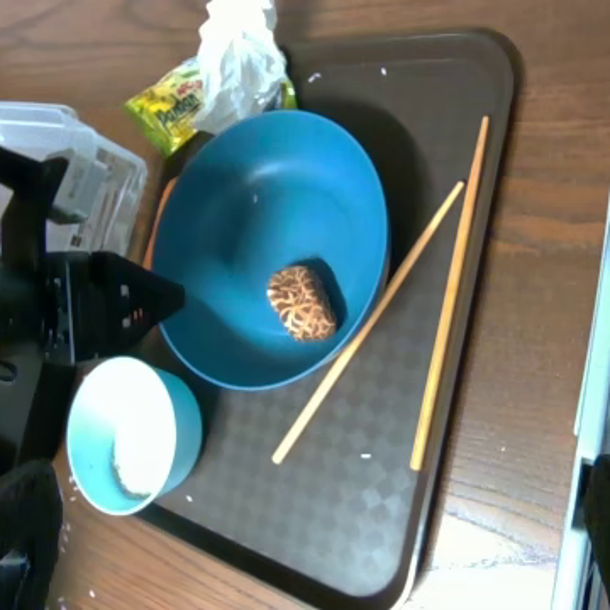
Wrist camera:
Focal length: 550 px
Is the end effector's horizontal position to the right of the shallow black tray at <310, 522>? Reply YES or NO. YES.
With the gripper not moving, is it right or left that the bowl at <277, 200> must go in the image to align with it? Right.
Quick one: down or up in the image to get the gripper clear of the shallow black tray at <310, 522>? Up.
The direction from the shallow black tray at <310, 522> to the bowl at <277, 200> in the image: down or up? Up.
